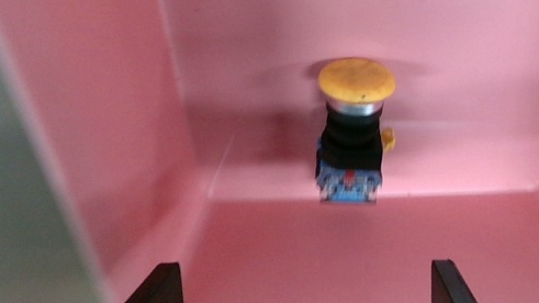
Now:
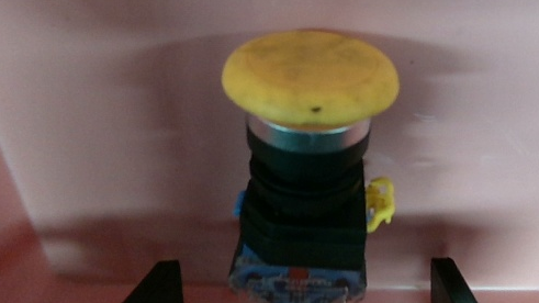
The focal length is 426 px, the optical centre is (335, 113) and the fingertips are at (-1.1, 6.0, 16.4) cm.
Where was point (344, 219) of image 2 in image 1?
[372, 145]
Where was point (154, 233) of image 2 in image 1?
[266, 165]
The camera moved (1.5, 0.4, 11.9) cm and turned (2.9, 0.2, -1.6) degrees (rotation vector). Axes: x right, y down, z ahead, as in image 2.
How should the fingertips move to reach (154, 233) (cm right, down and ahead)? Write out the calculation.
In image 1: (266, 165)
Lens distortion: small
Corrected for the turn = (266, 165) rotated by (-2.9, -0.2, 1.6) degrees = (262, 185)
Disparity in x = 262 − 154 = 108 px
Pixels from centre = 262 − 335 = -73 px
Depth = (focal length × move right − pixels from centre × move ahead) / disparity = (426 × 1.5 − (-73) × 11.9) / 108 = (639 − (-868.7)) / 108 = 1507.7 / 108 = 14.0 cm
Right of the camera = (x − centre x) × depth / focal length = (154 − 335) × 14.0 / 426 = -5.9 cm
Down from the camera = (y − centre y) × depth / focal length = (233 − 113) × 14.0 / 426 = 3.9 cm
From the fingertips = (right, down, depth) − fingertips = (-5.9, 3.9, 14.0) − (-1.1, 6.0, 16.4) = (-4.8, -2.1, -2.4) cm
Between the fingers? no
